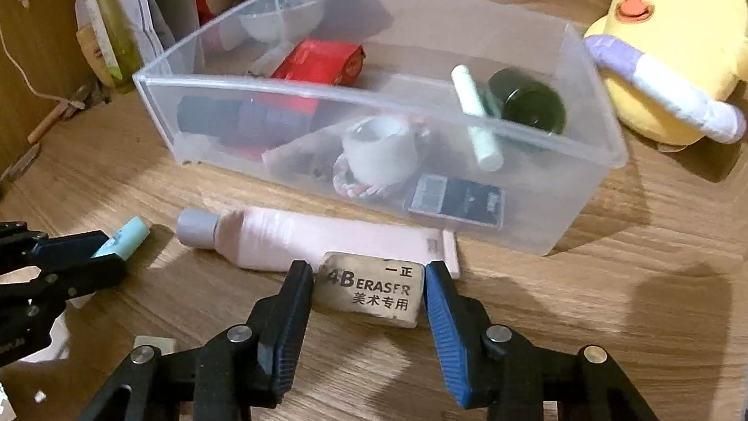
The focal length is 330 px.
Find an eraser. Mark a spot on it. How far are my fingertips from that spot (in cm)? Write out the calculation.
Where the fingertips would meet: pixel (368, 280), depth ≈ 12.9 cm
Eraser: pixel (381, 289), depth ≈ 11.7 cm
Ahead = object depth − fingertip depth = 11.7 − 12.9 = -1.2 cm
Right of the fingertips ≈ 0.5 cm
Down from the fingertips ≈ 0.0 cm
Straight-line distance = √(ahead² + right² + down²) = √((-1.2)² + 0.5² + 0.0²) = 1.3 cm
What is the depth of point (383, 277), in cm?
11.9
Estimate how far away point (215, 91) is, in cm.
15.0
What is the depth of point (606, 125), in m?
0.11
